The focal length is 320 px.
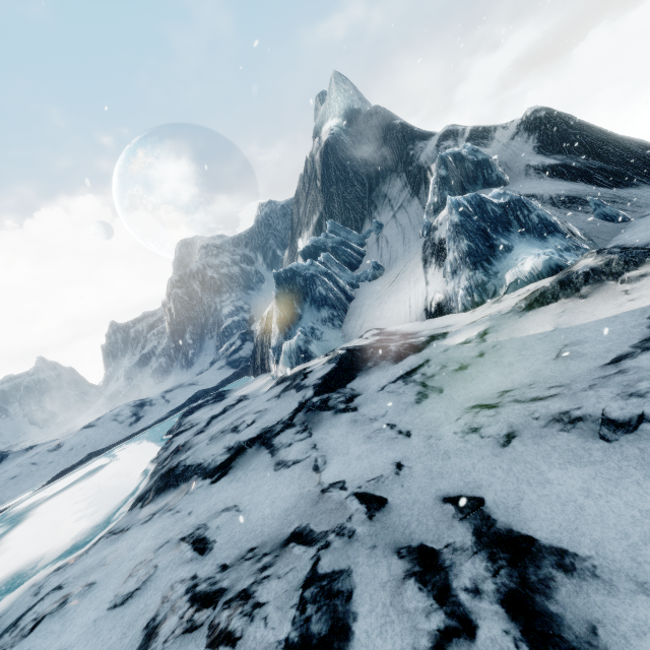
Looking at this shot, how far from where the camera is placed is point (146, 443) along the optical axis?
81.1 feet

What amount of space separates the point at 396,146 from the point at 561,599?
4370 centimetres

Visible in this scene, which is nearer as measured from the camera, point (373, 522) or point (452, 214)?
point (373, 522)

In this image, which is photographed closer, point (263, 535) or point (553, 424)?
point (553, 424)

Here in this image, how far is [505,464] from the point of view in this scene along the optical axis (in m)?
4.93

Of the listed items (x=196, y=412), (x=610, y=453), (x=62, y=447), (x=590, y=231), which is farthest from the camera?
(x=62, y=447)

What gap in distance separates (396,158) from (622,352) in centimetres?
3832

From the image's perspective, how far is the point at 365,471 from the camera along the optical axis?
6.15 m

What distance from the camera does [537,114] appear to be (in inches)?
1040

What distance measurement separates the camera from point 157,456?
16719 millimetres

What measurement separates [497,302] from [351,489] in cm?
1107

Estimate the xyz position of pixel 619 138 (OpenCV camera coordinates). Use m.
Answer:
(21.50, -13.63, 23.77)

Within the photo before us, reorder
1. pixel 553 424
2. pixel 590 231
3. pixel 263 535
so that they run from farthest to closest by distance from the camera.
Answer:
pixel 590 231
pixel 263 535
pixel 553 424

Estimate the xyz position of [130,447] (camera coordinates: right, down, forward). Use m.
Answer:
(-15.74, 9.90, 26.30)

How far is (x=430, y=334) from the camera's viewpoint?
44.9ft

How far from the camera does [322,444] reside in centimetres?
821

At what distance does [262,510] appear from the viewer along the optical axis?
21.6 feet

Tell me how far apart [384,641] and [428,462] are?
9.96ft

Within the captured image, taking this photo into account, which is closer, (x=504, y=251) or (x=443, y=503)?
(x=443, y=503)

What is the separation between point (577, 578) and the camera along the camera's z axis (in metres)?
3.05

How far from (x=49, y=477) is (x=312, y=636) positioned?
1413 inches

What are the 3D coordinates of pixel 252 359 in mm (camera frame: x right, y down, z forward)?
(-7443, 3487, 33312)

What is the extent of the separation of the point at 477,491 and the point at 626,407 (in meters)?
2.48
